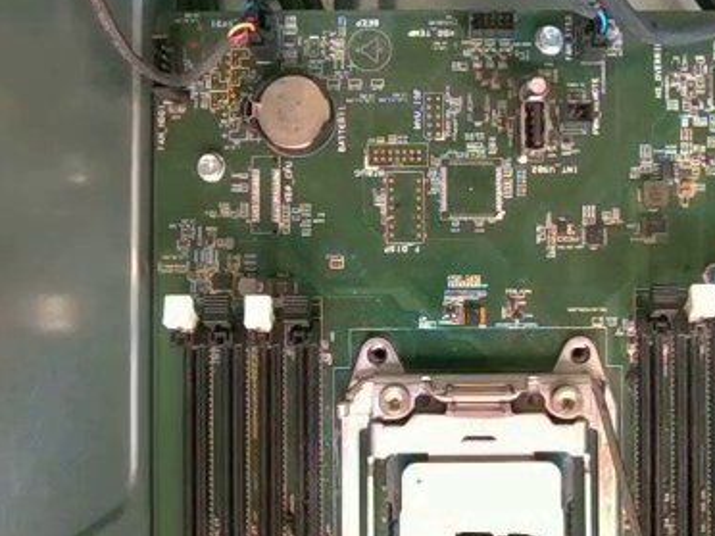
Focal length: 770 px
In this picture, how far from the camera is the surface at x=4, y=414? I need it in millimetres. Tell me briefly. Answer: 155 millimetres from the camera.
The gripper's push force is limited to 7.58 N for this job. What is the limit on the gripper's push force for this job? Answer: 7.58 N
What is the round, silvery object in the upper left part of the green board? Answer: It is a coin cell battery.
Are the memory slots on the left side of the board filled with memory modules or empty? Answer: The memory slots on the left are empty.
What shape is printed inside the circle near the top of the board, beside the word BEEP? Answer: A triangle is printed inside the circle.
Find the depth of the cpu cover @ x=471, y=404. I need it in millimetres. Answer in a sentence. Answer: The depth is 203 millimetres.
